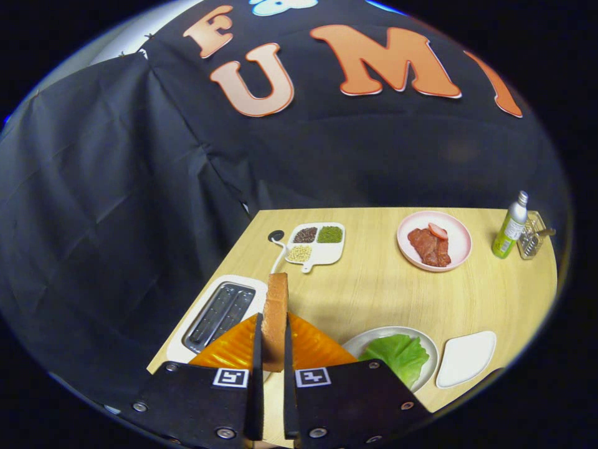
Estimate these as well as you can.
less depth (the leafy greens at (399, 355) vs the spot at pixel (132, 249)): leafy greens at (399, 355)
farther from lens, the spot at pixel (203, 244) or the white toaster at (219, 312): spot at pixel (203, 244)
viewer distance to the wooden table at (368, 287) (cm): 41.1
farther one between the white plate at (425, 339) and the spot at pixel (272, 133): spot at pixel (272, 133)
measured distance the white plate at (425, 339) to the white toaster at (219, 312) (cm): 34.9
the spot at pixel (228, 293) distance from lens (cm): 28.8
